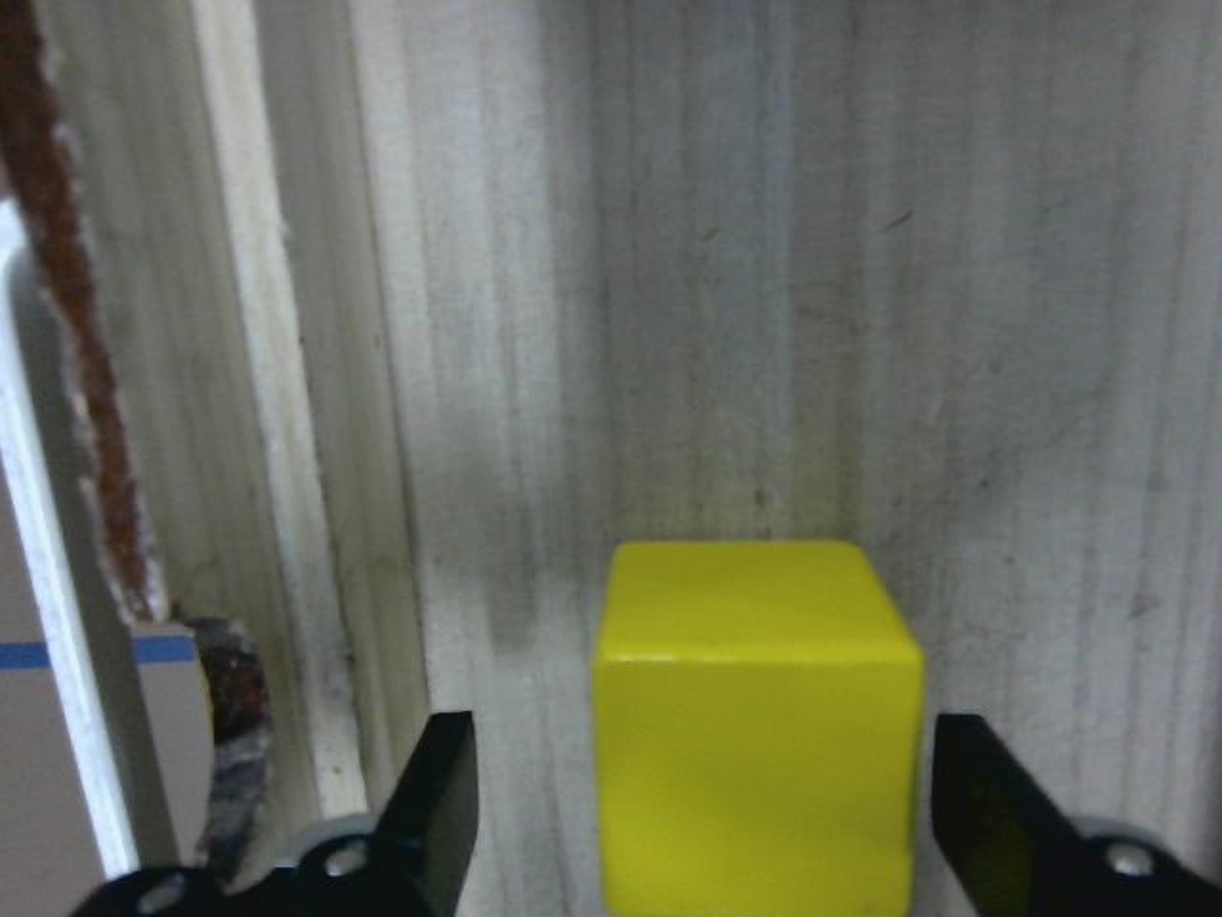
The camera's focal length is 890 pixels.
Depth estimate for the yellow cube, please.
5.2 inches.
